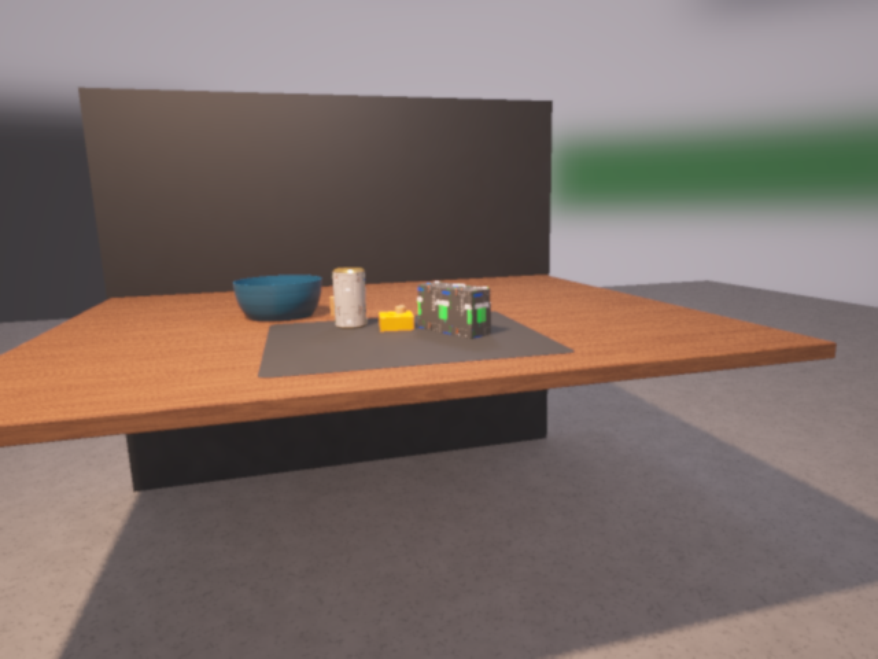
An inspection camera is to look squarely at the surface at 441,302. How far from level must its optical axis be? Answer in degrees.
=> 0
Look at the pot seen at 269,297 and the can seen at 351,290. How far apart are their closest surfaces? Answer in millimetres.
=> 100
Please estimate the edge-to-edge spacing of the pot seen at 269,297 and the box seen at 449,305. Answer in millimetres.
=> 275
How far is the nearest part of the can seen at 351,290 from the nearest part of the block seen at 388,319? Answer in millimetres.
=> 27
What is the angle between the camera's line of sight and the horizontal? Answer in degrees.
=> 12
